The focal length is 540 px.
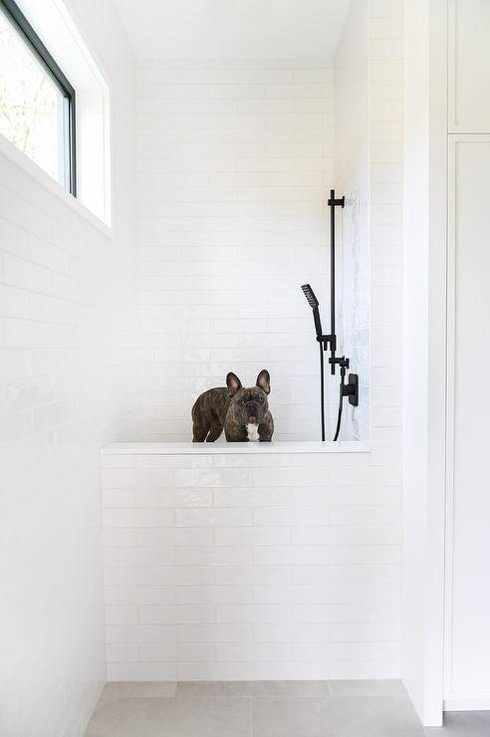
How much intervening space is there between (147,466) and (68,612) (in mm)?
577

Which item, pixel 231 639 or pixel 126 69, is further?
pixel 126 69

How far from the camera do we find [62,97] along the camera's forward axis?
222 cm

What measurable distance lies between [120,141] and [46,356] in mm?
1464

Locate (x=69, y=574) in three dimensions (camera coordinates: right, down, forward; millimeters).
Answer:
(-557, 651, 1722)

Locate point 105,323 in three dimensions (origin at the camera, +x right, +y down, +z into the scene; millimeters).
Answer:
(-581, -188, 2258)

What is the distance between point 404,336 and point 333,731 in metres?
1.42

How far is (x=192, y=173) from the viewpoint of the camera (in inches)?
119

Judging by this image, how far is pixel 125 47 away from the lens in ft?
8.94

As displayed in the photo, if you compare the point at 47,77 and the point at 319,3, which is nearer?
the point at 47,77

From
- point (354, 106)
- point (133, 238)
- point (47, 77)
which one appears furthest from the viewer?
point (133, 238)

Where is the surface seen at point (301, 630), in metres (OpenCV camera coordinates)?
(0.22, 1.02, 2.12)

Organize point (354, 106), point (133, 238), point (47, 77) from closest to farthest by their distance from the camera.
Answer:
point (47, 77) → point (354, 106) → point (133, 238)

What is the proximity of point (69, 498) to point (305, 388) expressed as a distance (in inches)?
65.7

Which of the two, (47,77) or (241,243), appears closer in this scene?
(47,77)

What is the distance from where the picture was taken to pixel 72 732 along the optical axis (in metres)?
1.72

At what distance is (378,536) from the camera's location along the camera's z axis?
2117mm

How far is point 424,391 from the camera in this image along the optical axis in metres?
1.87

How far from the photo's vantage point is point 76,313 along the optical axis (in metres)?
1.85

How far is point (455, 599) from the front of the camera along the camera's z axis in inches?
74.0

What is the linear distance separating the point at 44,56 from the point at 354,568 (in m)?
2.23

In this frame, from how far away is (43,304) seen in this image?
5.09 ft

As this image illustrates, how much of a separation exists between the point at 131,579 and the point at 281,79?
8.73ft
